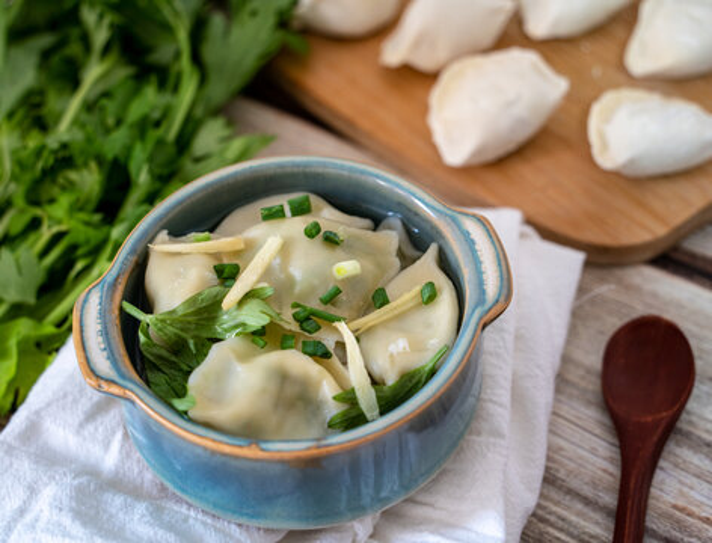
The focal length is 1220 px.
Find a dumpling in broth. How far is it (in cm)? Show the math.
Pixel: (317, 266)
Endpoints: (240, 258), (397, 272)
Apparent size = √((397 − 240)² + (272 − 258)²) = 158 px
Actual size ≈ 5.8 cm
Distance from the camera = focal length × actual size ÷ apparent size = 1220 × 5.8 ÷ 158 = 44.8 cm
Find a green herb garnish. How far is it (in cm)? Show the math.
Pixel: (195, 334)
Endpoints: (144, 362), (273, 290)
Apparent size = √((273 − 144)² + (362 − 290)²) = 148 px
Actual size ≈ 5.2 cm
Distance from the camera = focal length × actual size ÷ apparent size = 1220 × 5.2 ÷ 148 = 42.9 cm
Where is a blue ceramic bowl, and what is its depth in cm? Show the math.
Pixel: (297, 462)
Endpoints: (125, 417), (509, 287)
Apparent size = √((509 − 125)² + (417 − 287)²) = 405 px
Actual size ≈ 13.6 cm
Distance from the camera = focal length × actual size ÷ apparent size = 1220 × 13.6 ÷ 405 = 41.0 cm
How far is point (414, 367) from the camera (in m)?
0.42
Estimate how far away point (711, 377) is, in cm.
50.9
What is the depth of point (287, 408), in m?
0.42
